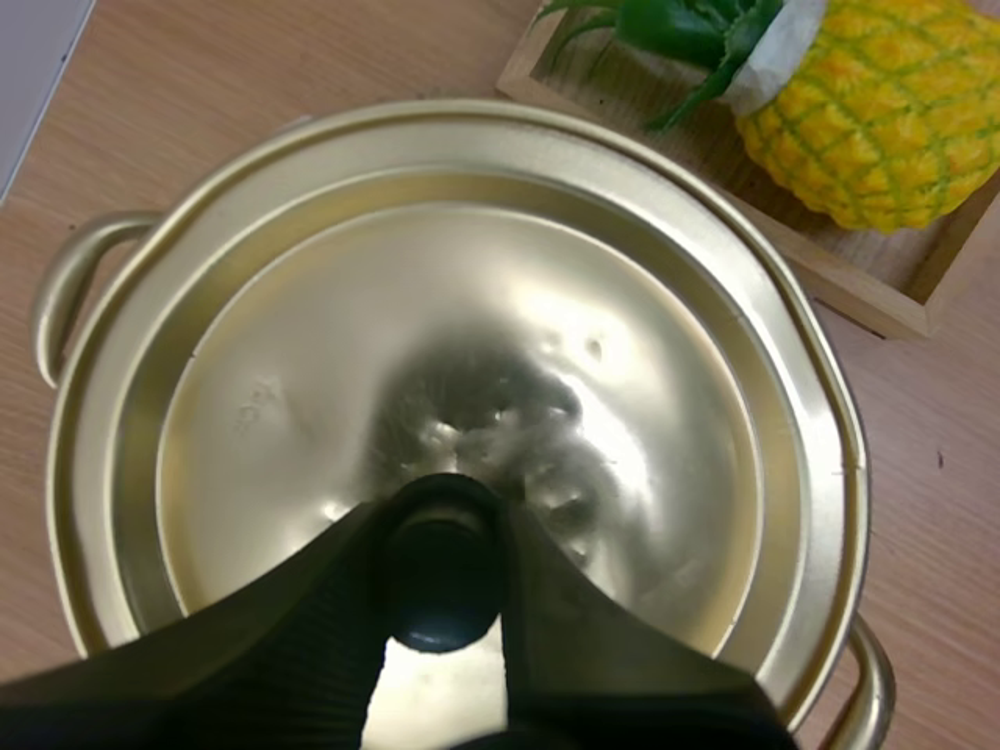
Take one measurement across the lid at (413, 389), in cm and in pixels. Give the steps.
Real size ~ 16.2 cm
Edges: (72, 353), (862, 437)
Size in pixels = sqrt((862 - 72)**2 + (437 - 353)**2) = 794 px
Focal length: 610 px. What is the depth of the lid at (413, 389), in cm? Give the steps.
Distance from the camera = focal length * real size / size in pixels = 610 * 16.2 / 794 = 12.4 cm
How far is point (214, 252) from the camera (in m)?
0.126
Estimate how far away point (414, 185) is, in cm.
12.6
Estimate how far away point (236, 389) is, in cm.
13.6
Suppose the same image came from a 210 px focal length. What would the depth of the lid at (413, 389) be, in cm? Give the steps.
Distance from the camera = focal length * real size / size in pixels = 210 * 16.2 / 794 = 4.3 cm
